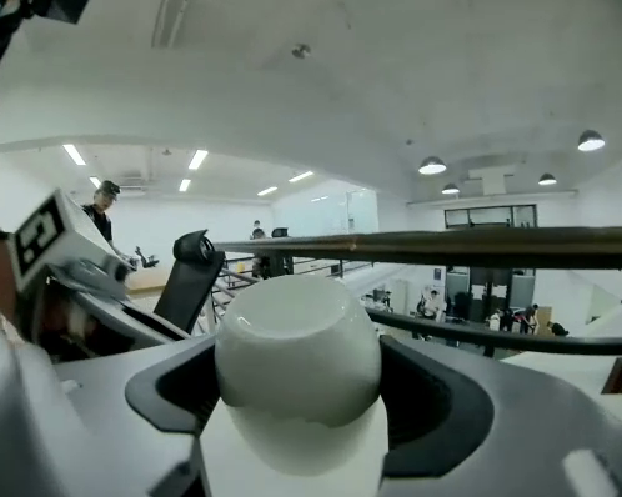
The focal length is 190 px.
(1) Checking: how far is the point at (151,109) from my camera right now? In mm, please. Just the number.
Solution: 1448
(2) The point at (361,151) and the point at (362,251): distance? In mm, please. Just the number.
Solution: 4303
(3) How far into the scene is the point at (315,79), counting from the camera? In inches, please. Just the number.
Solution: 100.5
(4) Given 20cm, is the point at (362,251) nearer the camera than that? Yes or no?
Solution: no
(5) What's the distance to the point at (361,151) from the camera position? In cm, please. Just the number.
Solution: 402.9
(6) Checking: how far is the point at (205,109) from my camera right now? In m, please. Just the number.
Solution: 1.875
